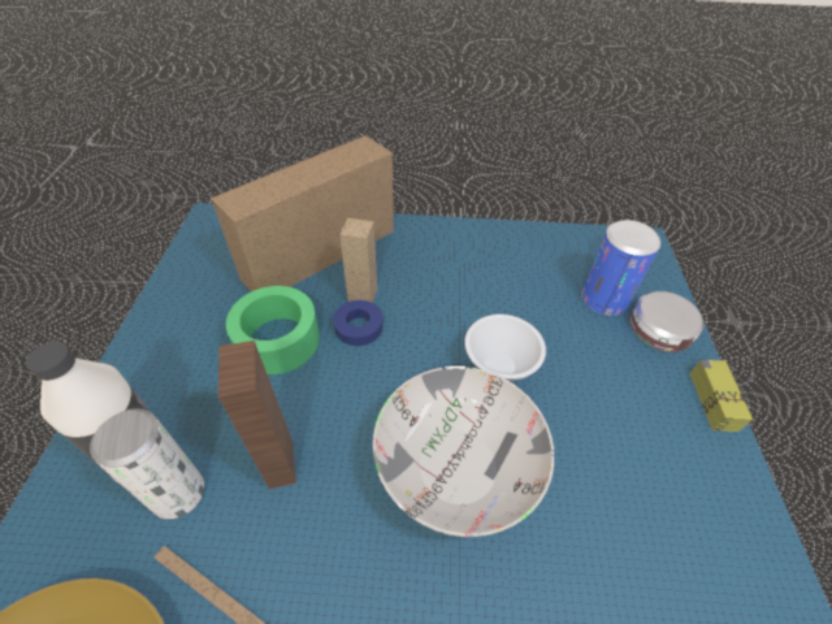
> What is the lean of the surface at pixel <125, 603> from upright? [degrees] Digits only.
46
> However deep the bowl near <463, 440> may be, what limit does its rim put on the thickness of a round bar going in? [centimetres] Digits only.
17.6
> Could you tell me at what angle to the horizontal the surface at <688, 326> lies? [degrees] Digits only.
1
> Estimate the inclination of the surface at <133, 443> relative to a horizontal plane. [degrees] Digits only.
1
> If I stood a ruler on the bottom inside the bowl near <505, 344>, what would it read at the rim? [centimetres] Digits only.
4.3
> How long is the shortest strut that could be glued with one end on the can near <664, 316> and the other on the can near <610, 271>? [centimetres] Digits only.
0.8
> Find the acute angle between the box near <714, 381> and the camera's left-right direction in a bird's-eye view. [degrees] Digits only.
87
